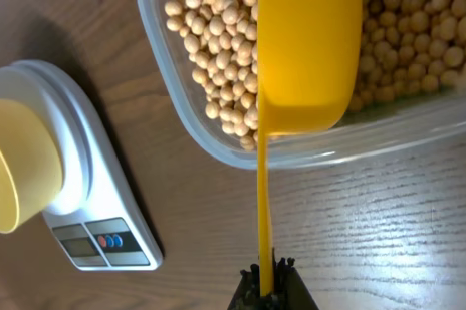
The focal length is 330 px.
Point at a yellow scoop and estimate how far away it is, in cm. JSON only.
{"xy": [307, 28], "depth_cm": 10.1}
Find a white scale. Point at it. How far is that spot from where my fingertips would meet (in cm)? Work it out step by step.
Where the fingertips would meet: at (260, 298), depth ≈ 9.5 cm
White scale: at (95, 222), depth ≈ 32.0 cm
Forward = object depth - fingertip depth = 32.0 - 9.5 = 22.5 cm
Right of the fingertips ≈ -16.2 cm
Down from the fingertips ≈ 0.8 cm
Straight-line distance = √(forward² + right² + down²) = √(22.5² + (-16.2)² + 0.8²) = 27.7 cm
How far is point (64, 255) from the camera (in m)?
0.426
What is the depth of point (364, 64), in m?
0.135
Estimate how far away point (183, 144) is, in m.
0.257
